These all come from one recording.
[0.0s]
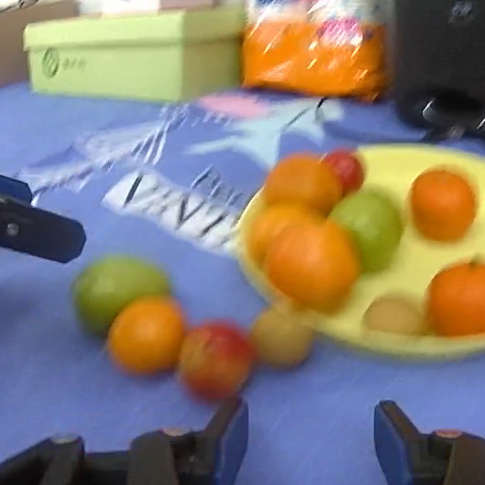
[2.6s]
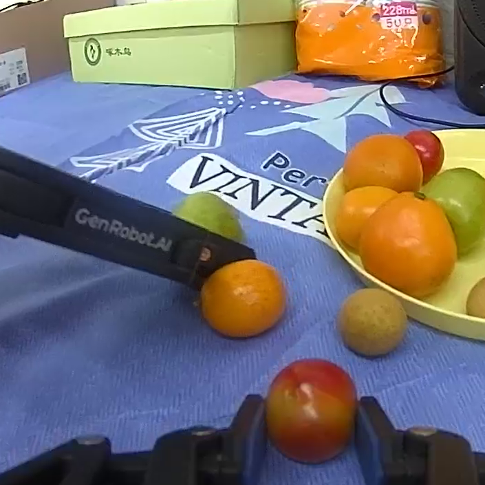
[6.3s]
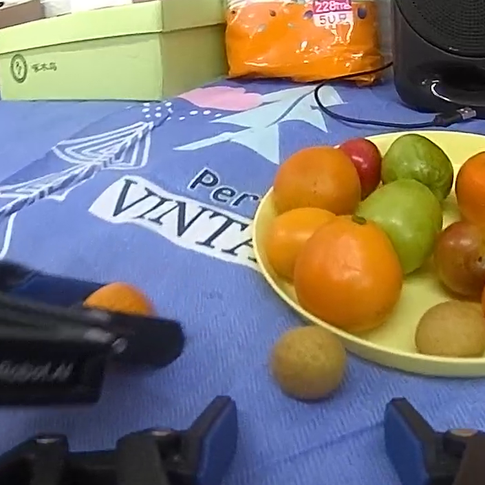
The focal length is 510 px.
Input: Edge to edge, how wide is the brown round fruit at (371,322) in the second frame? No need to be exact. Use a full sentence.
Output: The width of the brown round fruit at (371,322) in the second frame is 1 inch.
